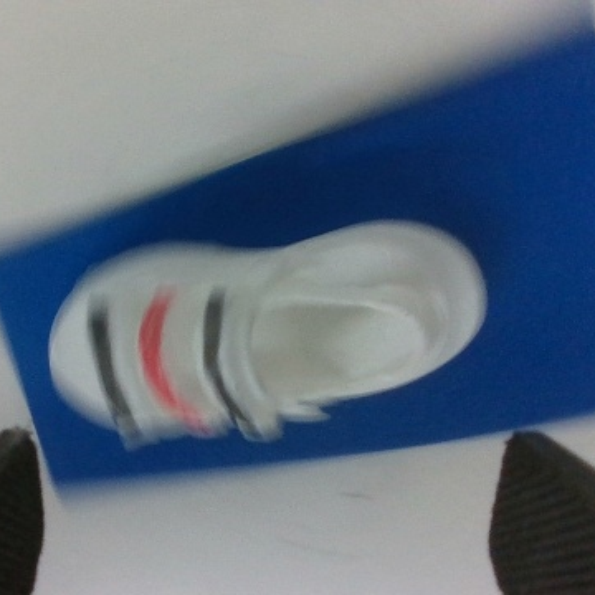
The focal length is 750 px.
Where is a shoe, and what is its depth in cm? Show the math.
Location: (263, 349)
Edge pixels: (50, 362), (485, 312)
Size in the image = sqrt((485 - 50)^2 + (362 - 312)^2) = 438 px
True size ≈ 13.5 cm
Depth = focal length * true size / size in the image = 750 * 13.5 / 438 = 23.1 cm
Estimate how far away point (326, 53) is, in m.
0.204
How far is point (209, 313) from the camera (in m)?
0.213
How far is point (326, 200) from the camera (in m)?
0.212
